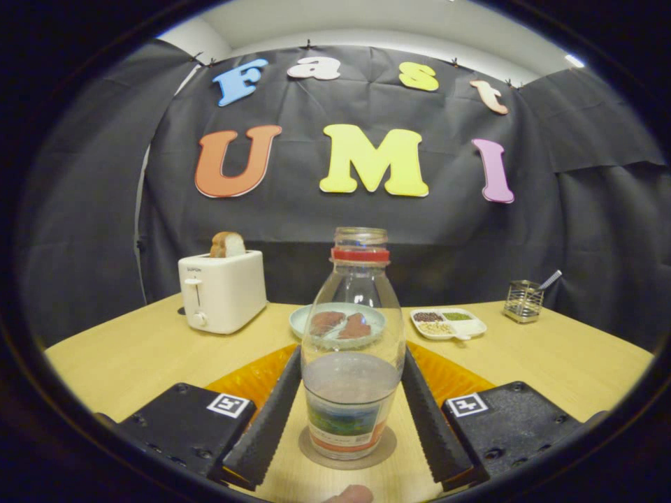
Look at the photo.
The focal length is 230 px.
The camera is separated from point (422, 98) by 26.8in.
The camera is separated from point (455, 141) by 26.6in.
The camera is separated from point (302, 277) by 25.7in.
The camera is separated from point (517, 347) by 11.1in.
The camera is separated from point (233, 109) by 26.6in.
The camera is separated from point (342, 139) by 26.4in.
